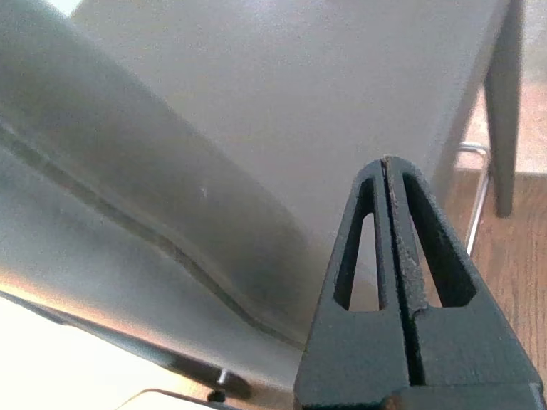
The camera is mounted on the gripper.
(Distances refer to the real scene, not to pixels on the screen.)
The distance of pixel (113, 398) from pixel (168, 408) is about 35 centimeters.
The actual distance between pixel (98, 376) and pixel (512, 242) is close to 80 centimeters.
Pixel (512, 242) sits 72 centimeters from the camera.
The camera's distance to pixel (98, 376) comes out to 93 centimeters.
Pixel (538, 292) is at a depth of 67 centimeters.
